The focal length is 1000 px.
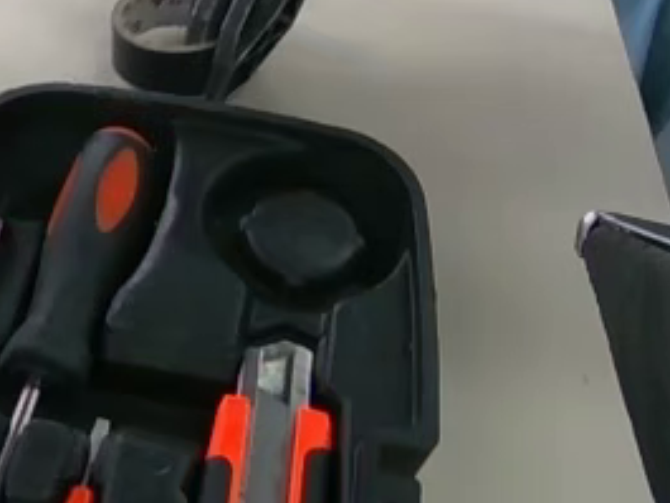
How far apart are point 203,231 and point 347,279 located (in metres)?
0.041

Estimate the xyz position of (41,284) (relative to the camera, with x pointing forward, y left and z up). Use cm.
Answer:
(25.2, 7.6, -0.9)

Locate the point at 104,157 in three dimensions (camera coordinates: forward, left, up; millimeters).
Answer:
(281, 67, 27)

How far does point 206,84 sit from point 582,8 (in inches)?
6.44

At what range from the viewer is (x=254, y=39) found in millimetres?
327

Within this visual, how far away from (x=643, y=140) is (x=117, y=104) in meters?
0.180

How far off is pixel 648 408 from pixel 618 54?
0.316 meters

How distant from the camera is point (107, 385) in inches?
9.76

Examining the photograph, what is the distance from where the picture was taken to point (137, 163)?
0.284 m

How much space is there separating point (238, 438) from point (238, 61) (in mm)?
144

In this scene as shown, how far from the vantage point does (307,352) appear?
25.8cm

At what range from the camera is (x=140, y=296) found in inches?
10.00

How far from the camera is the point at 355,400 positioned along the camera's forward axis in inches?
9.65

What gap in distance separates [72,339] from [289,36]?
17.1 centimetres

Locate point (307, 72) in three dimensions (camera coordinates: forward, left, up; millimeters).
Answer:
(359, 11, 65)

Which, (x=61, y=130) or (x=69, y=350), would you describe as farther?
(x=61, y=130)

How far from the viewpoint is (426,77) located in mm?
365

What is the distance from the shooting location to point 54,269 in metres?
0.255

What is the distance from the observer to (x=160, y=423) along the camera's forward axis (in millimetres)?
245
